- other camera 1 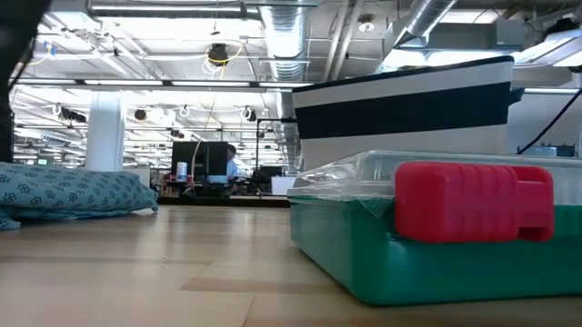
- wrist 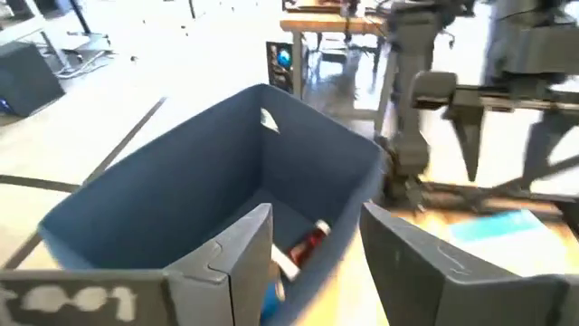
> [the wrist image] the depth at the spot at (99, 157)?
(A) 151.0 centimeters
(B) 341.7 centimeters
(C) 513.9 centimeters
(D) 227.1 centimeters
D
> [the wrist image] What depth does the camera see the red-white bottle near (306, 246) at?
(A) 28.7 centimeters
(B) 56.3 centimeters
B
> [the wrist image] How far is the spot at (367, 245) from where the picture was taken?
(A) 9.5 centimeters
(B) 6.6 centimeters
A
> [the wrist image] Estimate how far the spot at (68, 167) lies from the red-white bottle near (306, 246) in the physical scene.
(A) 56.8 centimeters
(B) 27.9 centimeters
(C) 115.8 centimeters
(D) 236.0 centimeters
D
